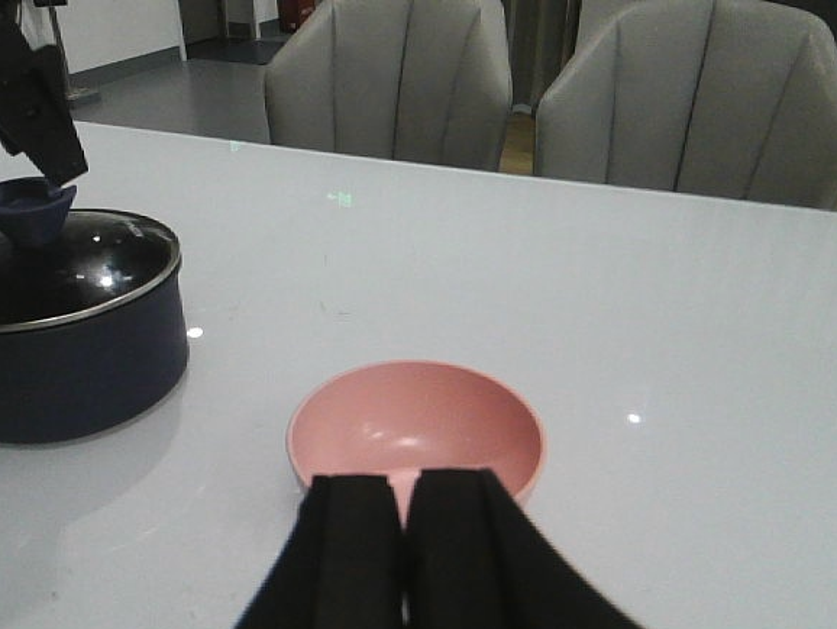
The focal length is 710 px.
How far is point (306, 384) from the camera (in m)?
0.506
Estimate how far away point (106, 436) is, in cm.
45.6
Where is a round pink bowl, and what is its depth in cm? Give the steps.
Location: (401, 419)
Edge pixels: (288, 454), (538, 421)
Span in pixels = sqrt((538 - 288)^2 + (454 - 421)^2) = 252 px
Actual span: about 13.6 cm
Distance = focal length * actual span / span in pixels = 710 * 13.6 / 252 = 38.3 cm
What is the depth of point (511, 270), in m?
0.662
